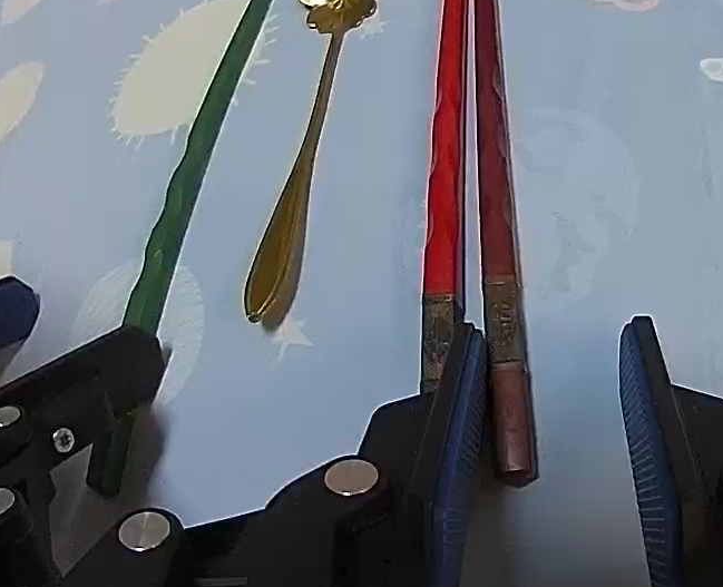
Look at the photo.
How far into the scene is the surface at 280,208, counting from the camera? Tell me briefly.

Roughly 17 centimeters from the viewpoint.

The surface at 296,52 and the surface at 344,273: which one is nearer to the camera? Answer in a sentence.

The surface at 344,273 is closest.

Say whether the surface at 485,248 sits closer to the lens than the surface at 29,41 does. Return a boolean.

True

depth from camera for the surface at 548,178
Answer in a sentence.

I'd say 14 centimeters.

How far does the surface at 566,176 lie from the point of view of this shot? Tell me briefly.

14 centimeters, roughly.

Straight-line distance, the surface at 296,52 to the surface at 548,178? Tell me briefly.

Just about 9 centimeters.

